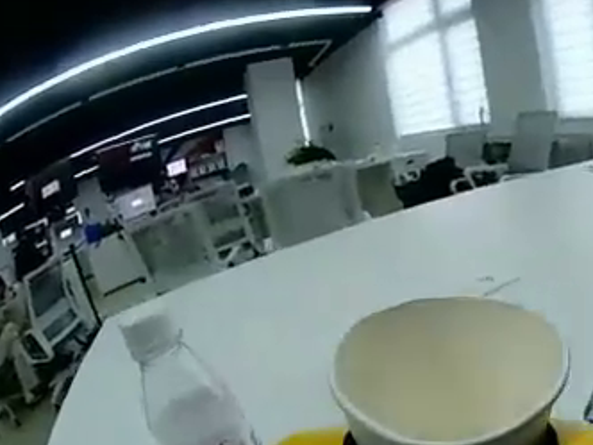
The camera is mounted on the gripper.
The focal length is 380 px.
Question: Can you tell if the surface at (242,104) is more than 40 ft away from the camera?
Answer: no

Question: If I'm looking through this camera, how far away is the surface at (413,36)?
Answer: 12.4 ft

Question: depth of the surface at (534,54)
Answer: 7.5 ft

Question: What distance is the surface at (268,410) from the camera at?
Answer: 1.2 ft

